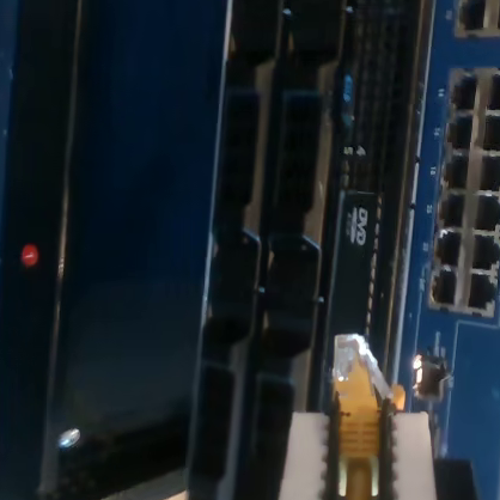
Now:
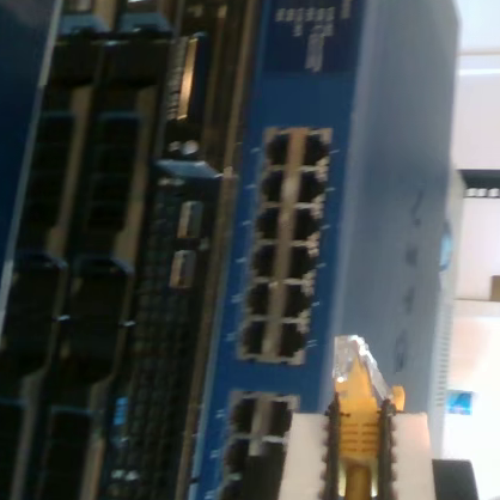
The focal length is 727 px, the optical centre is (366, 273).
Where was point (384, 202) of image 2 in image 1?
out of view
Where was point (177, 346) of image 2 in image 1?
[396, 27]
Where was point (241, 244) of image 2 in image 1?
out of view
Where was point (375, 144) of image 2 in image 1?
out of view
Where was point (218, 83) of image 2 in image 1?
out of view
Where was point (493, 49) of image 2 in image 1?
out of view
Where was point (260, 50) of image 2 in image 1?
out of view
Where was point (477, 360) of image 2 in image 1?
out of view
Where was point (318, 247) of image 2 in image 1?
out of view
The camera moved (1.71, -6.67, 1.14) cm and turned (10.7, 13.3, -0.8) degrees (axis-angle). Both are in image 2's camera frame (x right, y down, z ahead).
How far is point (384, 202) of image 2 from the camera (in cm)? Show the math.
Same point in image 1: out of view, so can't triangulate
Estimated depth ≈ 32.7 cm
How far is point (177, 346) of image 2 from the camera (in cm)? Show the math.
Same point in image 1: (396, 27)
Lens distortion: small
With the camera's turn undone = (396, 27) rotated by (-10.7, -13.3, 0.8) degrees = (230, 168)
Parallax in y = 168 - 346 = -178 px
Pixels from centre = 168 - 273 = -105 px
Depth = (focal length × move down - pixels from centre × move ahead) / parallax = (727 × (-6.67) - (-105) × 1.14) / (-178) = (-4849.09 - (-119.7)) / (-178) = -4729.39 / (-178) = 26.6 cm
